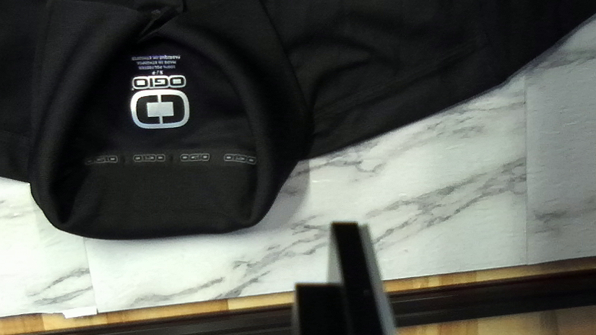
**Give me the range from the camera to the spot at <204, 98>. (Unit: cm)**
approx. 49.3 cm

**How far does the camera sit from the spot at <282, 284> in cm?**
approx. 53.4 cm

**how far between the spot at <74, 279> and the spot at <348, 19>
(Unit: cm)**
approx. 25.5 cm

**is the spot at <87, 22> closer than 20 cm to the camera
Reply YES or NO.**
NO

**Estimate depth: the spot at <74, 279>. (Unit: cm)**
approx. 52.0 cm

